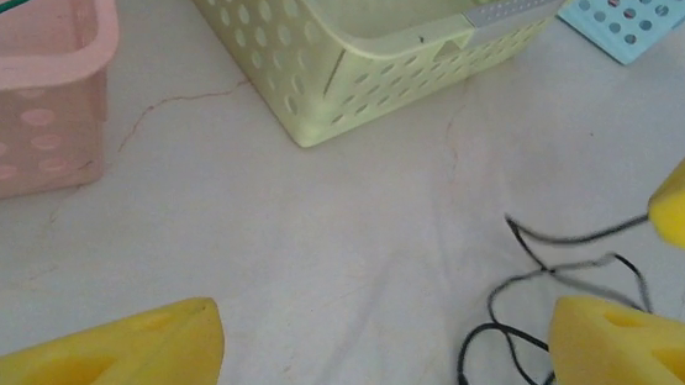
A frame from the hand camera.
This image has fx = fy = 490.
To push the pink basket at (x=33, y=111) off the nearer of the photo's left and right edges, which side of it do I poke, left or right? Right
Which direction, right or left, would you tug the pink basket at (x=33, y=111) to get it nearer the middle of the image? Right
